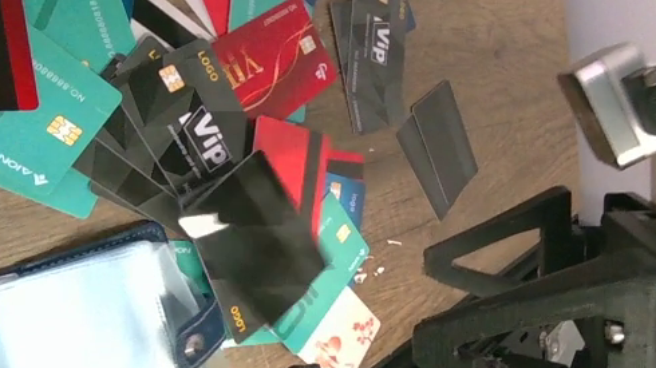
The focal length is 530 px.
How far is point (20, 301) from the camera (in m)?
0.196
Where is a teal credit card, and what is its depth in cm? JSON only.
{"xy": [72, 3], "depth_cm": 21.5}
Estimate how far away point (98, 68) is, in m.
0.223
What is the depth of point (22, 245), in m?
0.205
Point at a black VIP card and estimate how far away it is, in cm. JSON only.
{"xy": [379, 7], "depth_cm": 35.7}
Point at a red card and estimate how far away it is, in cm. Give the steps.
Position in the image: (275, 58)
Edge pixels: (254, 18), (298, 106)
Size in the image = √((298 - 254)² + (106 - 18)²) = 98 px
Real size ≈ 5.2 cm
Depth = focal length × real size / size in the image = 530 × 5.2 / 98 = 28.1 cm
